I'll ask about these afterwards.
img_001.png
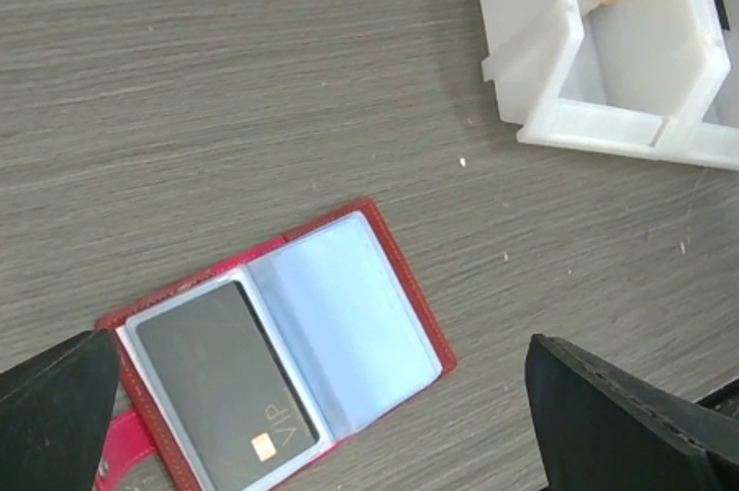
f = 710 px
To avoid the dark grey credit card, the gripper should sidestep right.
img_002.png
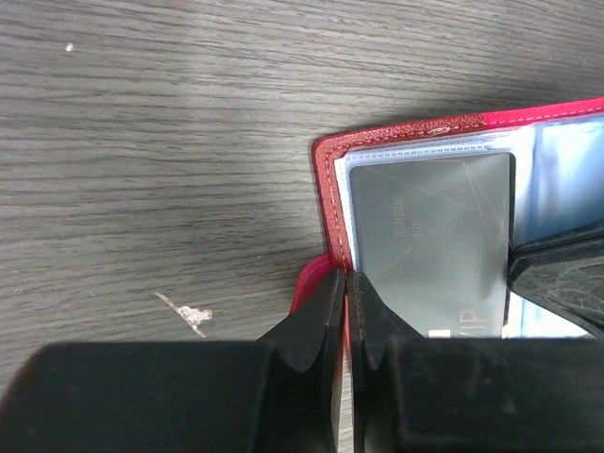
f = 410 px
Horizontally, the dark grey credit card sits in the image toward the right.
